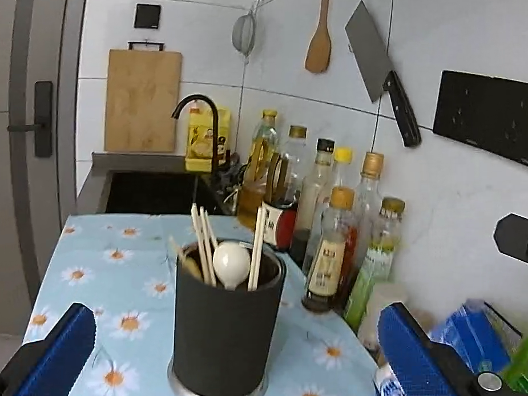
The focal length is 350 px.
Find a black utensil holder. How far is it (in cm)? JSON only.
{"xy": [224, 331], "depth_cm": 30.7}
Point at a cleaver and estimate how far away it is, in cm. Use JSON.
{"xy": [379, 76], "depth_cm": 51.2}
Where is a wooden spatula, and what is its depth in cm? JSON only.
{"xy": [318, 50], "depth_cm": 69.6}
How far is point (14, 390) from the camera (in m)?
0.061
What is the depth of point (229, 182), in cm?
108.3
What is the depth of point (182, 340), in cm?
33.6
